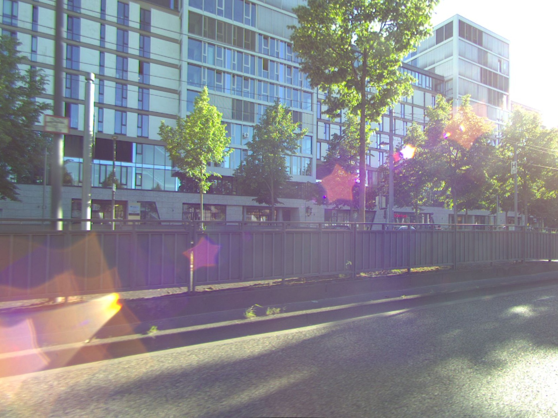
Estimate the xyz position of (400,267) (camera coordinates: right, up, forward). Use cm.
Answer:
(246, -114, 687)

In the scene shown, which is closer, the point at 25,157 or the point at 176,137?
the point at 176,137

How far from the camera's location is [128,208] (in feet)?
123

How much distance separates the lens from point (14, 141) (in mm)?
23726

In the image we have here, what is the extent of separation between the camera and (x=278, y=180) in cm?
3255

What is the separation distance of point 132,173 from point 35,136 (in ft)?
48.7

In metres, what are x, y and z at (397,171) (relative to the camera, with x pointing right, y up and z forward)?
(14.85, 4.49, 42.58)

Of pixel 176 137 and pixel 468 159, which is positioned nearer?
pixel 176 137

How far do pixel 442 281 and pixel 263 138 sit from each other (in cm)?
2398

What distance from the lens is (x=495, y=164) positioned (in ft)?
84.1

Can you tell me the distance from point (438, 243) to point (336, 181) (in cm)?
2945

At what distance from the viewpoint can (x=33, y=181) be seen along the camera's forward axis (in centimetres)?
3421

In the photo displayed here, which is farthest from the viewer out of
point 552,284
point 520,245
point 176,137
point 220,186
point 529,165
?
point 220,186

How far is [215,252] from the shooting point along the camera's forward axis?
4868 mm

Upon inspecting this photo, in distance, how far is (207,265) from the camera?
4.82 metres

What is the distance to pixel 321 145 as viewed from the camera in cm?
5081

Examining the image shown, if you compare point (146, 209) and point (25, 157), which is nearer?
point (25, 157)

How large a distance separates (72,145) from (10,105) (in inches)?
610

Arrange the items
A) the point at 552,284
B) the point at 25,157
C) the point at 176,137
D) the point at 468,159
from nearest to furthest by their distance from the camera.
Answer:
1. the point at 552,284
2. the point at 176,137
3. the point at 468,159
4. the point at 25,157

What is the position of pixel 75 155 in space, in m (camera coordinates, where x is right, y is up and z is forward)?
(-21.02, 5.28, 36.13)

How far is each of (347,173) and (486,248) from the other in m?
29.7

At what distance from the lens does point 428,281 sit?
22.4 ft

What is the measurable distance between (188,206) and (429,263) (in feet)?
149
